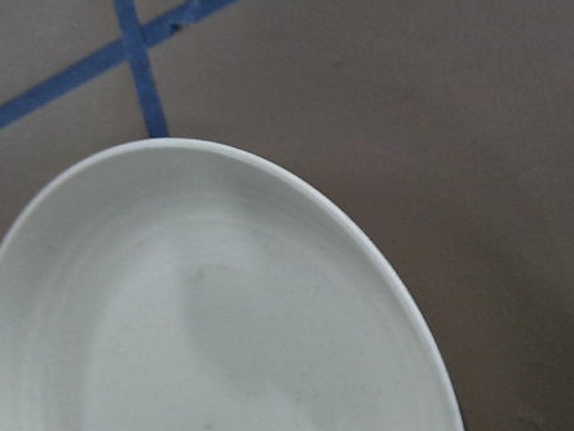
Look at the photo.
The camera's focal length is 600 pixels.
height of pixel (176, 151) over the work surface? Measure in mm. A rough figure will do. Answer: It's 24 mm up.
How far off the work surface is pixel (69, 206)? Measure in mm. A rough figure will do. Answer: Its height is 20 mm.
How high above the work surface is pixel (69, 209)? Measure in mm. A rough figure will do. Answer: Its height is 19 mm.
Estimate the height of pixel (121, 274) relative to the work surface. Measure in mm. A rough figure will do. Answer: Its height is 0 mm.
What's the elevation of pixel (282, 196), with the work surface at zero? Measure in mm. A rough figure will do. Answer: It's 15 mm up.
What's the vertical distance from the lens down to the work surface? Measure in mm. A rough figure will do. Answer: The camera is at 179 mm.
